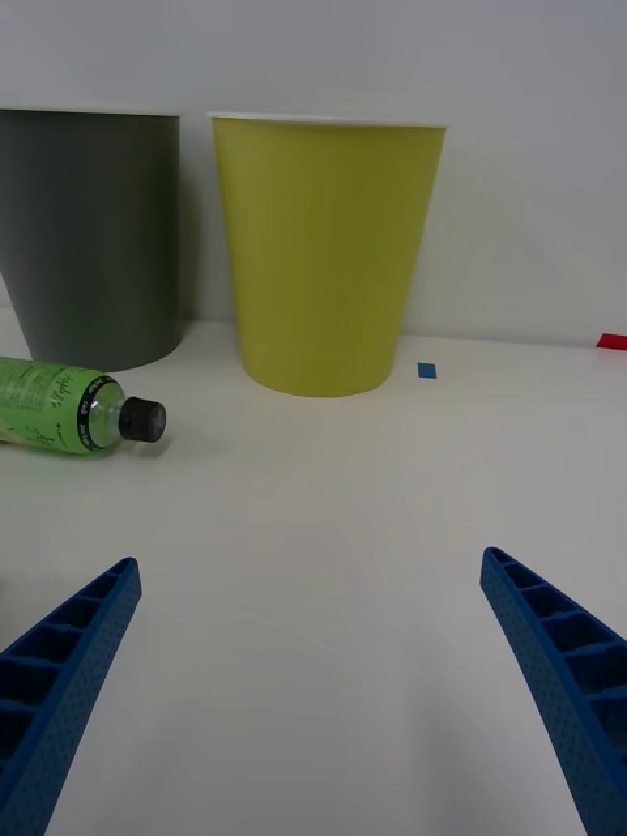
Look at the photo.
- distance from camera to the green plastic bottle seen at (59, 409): 350 millimeters
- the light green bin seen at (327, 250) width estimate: 168 millimeters
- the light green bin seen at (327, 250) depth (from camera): 403 millimeters
